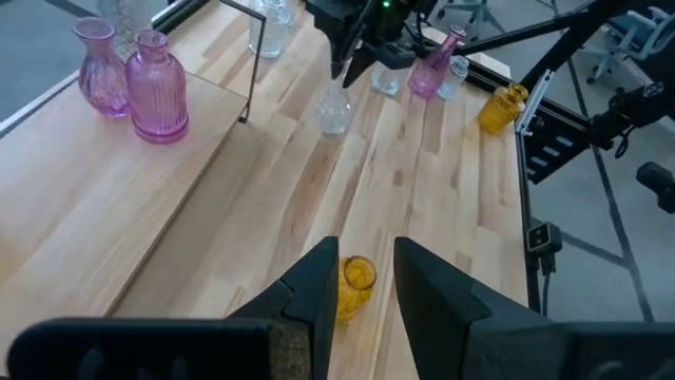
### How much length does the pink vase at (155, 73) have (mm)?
127 mm

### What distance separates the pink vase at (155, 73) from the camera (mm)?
363 mm

